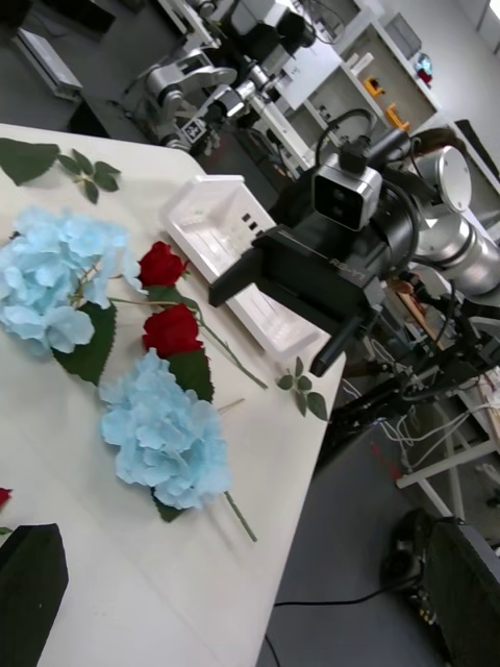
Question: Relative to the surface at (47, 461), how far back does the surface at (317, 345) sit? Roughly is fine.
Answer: about 64 cm

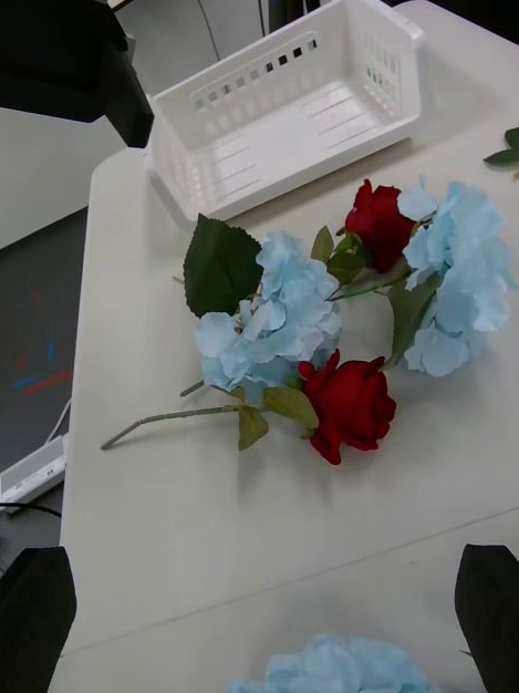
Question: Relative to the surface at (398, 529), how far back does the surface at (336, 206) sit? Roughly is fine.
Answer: about 23 cm

